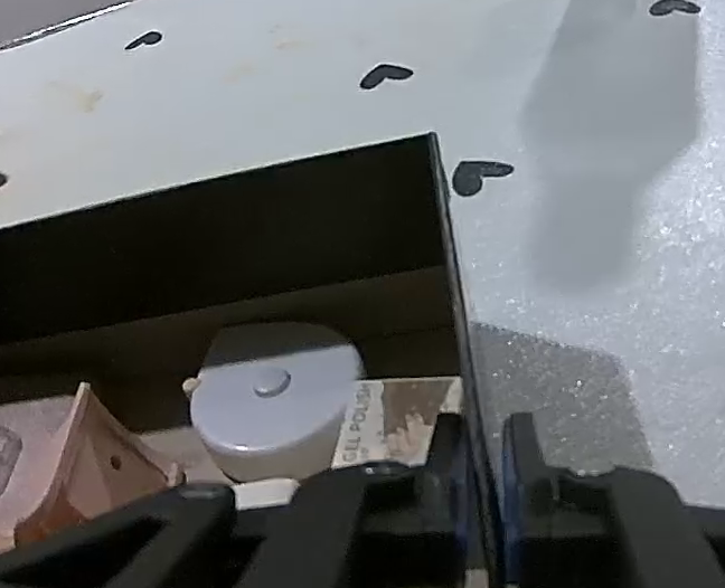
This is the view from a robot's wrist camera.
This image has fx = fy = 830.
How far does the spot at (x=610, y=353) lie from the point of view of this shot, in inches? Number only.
9.0
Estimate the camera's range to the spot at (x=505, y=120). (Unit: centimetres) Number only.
34.1
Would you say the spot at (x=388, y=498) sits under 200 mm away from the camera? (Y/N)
Y
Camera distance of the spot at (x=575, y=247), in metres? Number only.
0.267
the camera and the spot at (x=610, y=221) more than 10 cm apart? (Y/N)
Y
